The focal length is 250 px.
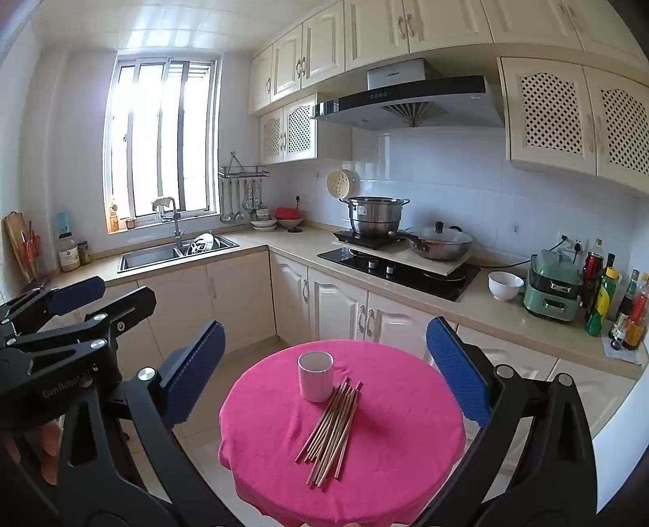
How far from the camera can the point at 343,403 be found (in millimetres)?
499

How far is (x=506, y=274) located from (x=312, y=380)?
2.789 ft

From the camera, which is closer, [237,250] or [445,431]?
[445,431]

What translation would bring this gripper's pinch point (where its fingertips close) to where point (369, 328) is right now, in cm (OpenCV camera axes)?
(18.5, 30.6, 92.0)

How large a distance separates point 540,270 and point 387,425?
0.704 m

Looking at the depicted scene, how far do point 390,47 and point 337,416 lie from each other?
130.5 cm

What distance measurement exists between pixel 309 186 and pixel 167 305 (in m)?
1.391

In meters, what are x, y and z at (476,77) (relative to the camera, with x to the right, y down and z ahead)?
(0.478, -0.553, 0.551)

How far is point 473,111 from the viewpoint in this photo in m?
0.772

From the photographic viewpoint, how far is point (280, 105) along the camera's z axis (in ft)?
5.126

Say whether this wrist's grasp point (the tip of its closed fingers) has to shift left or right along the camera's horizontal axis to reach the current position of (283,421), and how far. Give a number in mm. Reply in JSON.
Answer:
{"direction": "left", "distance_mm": 95}

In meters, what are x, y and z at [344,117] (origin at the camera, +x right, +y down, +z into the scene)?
(0.090, -0.674, 1.152)

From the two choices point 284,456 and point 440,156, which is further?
point 440,156

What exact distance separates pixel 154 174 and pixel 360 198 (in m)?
1.487

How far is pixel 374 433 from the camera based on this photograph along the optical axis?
41.6cm

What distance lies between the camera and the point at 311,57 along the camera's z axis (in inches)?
44.64

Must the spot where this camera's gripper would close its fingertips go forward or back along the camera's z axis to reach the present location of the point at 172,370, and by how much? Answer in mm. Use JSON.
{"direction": "back", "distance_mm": 59}

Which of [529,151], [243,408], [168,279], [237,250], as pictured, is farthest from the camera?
[237,250]

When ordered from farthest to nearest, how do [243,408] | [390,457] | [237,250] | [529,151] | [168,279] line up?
[237,250] > [168,279] > [529,151] > [243,408] > [390,457]

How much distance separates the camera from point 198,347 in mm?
87

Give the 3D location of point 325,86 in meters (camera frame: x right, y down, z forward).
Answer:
(-0.003, -0.931, 1.212)

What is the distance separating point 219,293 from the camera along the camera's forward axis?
1371 mm

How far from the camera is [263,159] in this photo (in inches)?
74.85

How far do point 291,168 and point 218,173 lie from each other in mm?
658

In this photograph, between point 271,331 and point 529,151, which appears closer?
point 529,151

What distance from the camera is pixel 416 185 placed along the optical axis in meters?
1.330

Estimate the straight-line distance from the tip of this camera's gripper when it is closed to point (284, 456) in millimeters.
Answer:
441
